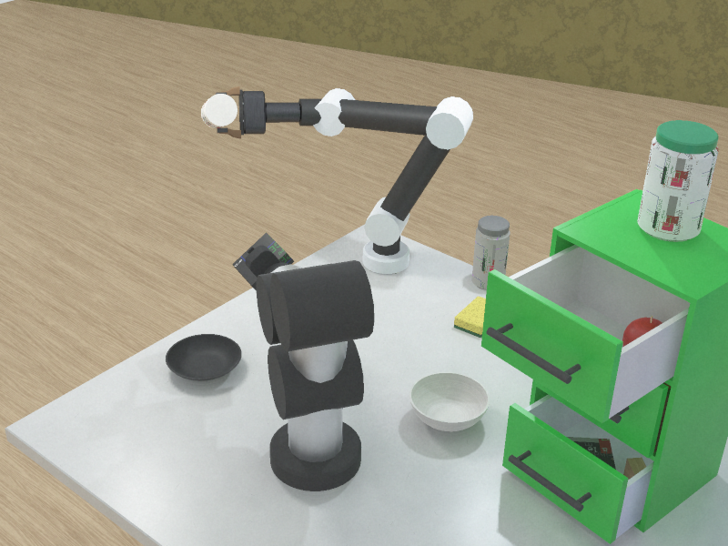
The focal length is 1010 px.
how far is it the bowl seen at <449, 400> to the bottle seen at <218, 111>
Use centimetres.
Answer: Approximately 69 centimetres.
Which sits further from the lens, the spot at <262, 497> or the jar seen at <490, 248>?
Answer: The jar seen at <490, 248>.
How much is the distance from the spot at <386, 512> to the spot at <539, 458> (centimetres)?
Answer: Approximately 24 centimetres.
